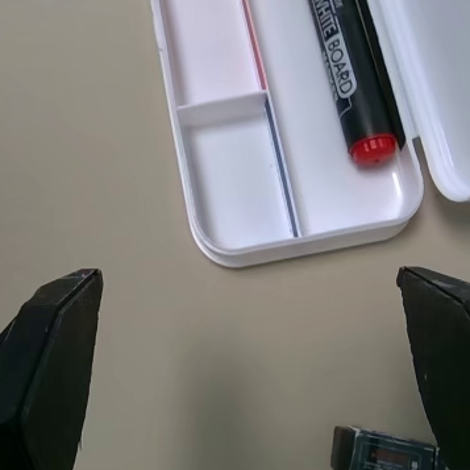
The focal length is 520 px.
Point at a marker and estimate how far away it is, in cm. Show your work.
Position in the image: (348, 59)
Opposite edges: (324, 56), (367, 44)
Apparent size = √((367 - 324)² + (56 - 44)²) = 45 px
Real size ≈ 1.7 cm
Distance from the camera = focal length × real size / apparent size = 520 × 1.7 / 45 = 19.6 cm
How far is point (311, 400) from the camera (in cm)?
18.5
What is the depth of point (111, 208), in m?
0.206
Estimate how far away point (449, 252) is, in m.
0.195
